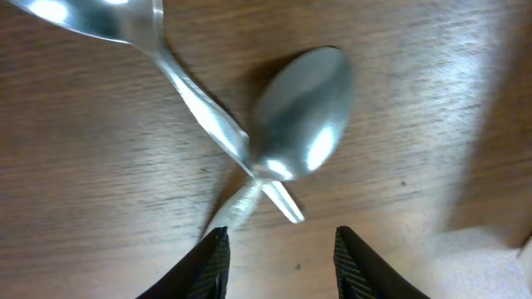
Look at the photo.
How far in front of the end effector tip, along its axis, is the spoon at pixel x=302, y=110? Approx. 1.0 centimeters.
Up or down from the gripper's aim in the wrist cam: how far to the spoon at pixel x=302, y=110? Up 4.2 centimeters.
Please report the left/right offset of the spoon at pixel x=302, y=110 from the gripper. Right 0.6 centimeters.
